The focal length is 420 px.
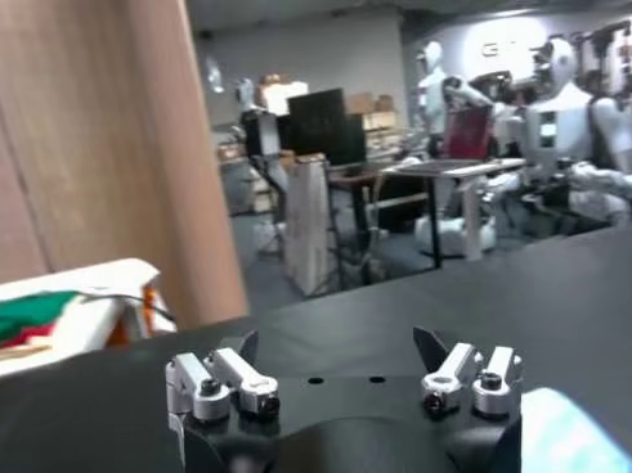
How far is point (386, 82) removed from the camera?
643.3 cm

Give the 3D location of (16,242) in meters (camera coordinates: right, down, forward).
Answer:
(-1.115, 0.022, 1.570)

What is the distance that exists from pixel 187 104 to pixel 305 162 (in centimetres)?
120.5

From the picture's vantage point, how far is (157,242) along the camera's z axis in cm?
183.8

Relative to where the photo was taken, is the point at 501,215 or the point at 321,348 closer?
the point at 321,348

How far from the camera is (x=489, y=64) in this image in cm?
612.1

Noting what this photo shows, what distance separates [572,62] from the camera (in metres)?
1.83

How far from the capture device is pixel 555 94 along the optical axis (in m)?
1.90

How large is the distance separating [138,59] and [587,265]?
5.624ft

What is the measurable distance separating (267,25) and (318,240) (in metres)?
4.96

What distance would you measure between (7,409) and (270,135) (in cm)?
274.7

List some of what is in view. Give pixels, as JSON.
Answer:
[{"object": "blue shirt", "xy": [572, 429]}]

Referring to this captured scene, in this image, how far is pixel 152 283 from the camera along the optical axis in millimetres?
1173

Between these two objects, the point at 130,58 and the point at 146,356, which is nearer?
the point at 146,356

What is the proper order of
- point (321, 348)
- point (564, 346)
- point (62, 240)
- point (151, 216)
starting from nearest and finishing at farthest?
1. point (564, 346)
2. point (321, 348)
3. point (62, 240)
4. point (151, 216)

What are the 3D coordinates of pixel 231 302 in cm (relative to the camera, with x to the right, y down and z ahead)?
(-32.8, 25.6, 163.7)

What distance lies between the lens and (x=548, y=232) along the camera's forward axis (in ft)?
10.24

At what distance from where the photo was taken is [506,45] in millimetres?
6008
